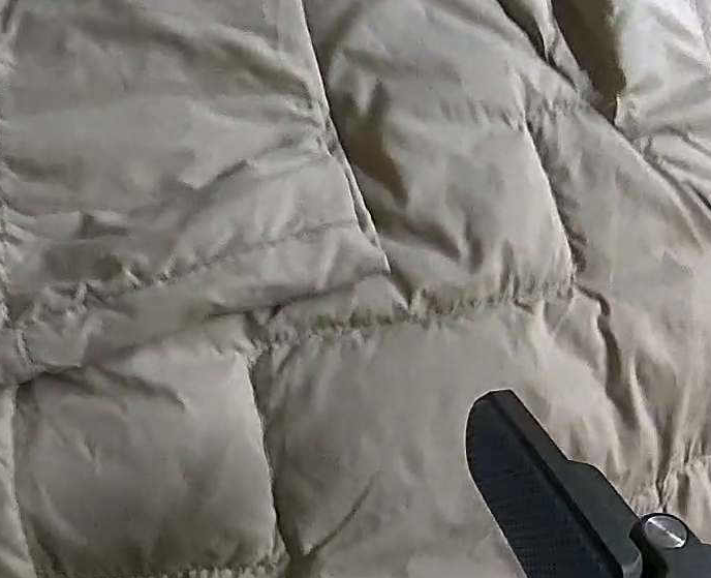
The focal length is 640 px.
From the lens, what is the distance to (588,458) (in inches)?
6.75

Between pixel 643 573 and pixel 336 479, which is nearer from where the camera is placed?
pixel 643 573

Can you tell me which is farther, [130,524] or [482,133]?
[482,133]

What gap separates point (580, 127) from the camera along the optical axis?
7.93 inches

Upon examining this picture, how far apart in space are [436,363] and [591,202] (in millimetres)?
77

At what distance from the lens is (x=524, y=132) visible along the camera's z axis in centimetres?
19.3

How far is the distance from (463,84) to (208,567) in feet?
0.496

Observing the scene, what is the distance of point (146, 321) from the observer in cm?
14.9

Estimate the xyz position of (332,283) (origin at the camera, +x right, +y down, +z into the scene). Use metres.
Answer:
(-0.006, -0.001, 0.165)

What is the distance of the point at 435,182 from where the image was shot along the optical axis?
178mm

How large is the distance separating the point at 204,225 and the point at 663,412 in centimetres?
15.0

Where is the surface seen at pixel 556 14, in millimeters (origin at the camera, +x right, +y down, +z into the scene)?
(80, -97, 218)

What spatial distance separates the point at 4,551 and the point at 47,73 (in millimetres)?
125

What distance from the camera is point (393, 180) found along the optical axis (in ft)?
0.573

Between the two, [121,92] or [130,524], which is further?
[121,92]

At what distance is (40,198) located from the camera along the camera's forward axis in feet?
0.480

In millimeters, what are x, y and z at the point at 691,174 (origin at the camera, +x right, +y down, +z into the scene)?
(132, -38, 221)

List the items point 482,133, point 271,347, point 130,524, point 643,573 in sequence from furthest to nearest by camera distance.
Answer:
point 482,133 > point 271,347 > point 130,524 > point 643,573

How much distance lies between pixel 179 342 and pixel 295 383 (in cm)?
3.0

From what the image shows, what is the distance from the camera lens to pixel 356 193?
0.171m

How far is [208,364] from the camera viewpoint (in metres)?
0.151

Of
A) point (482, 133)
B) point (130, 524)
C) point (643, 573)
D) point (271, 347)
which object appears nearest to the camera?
point (643, 573)
